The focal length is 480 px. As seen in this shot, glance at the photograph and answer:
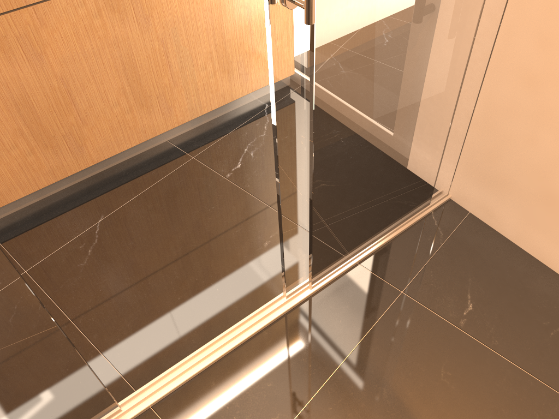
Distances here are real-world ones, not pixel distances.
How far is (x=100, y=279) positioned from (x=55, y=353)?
2.70 ft

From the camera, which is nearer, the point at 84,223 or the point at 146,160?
the point at 84,223

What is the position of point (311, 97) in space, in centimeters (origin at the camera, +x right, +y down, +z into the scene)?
(9, -31, 134)

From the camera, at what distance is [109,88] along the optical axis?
2.30 m

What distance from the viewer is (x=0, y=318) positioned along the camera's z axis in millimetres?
1147

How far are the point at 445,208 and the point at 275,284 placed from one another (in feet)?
3.01

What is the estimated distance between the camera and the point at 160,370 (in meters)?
1.84

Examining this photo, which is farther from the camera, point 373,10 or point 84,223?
point 84,223

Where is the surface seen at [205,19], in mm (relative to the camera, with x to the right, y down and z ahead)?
(-368, -944, 2409)

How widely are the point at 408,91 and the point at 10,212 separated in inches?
78.7

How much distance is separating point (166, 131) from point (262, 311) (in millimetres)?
1220

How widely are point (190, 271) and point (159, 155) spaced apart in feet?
2.76

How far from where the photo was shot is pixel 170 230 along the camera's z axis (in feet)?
7.59

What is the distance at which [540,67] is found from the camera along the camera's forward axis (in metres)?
1.69

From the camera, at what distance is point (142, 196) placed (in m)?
2.48

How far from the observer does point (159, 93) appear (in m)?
2.49

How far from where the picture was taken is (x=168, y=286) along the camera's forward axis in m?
2.10

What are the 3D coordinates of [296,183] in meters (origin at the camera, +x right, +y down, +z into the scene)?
(0.06, -0.08, 1.57)

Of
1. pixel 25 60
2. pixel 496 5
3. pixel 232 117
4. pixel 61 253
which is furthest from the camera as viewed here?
pixel 232 117

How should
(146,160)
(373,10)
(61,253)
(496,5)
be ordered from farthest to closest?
(146,160) → (61,253) → (496,5) → (373,10)

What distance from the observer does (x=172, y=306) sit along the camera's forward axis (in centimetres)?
203

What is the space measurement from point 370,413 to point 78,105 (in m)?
1.83

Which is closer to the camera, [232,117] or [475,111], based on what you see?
[475,111]
